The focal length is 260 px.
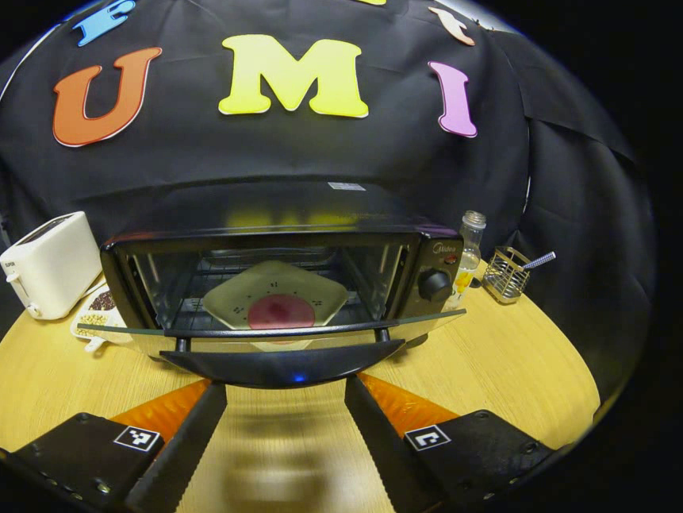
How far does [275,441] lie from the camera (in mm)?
172

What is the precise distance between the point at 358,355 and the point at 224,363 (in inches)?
2.69

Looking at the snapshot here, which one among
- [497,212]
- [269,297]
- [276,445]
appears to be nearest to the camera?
[276,445]

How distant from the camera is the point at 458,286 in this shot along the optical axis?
355 mm

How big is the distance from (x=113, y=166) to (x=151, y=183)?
113 millimetres

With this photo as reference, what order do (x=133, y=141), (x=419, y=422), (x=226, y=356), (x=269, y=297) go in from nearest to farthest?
(x=419, y=422), (x=226, y=356), (x=269, y=297), (x=133, y=141)

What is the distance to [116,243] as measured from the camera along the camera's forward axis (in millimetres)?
136

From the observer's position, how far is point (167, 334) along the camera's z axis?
10.2cm

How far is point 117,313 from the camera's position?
0.25m

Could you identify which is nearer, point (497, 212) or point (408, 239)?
point (408, 239)

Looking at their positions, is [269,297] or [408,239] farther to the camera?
[269,297]

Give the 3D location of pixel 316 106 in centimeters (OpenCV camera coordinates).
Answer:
(-3.6, -38.3, 47.8)

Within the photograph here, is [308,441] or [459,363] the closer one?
[308,441]

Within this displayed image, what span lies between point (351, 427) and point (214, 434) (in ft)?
0.45

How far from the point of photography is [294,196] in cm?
27.1

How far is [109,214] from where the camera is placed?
38.2 cm

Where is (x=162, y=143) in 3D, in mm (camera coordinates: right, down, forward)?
(-359, -288, 388)

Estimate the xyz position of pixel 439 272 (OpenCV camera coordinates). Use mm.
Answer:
(92, 16, 223)

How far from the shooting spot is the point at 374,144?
55.2 centimetres

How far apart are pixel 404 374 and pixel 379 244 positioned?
0.19 m

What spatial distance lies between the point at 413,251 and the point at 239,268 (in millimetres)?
269

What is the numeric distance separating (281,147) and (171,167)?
0.794 ft

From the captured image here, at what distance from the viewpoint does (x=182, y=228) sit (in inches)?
6.56
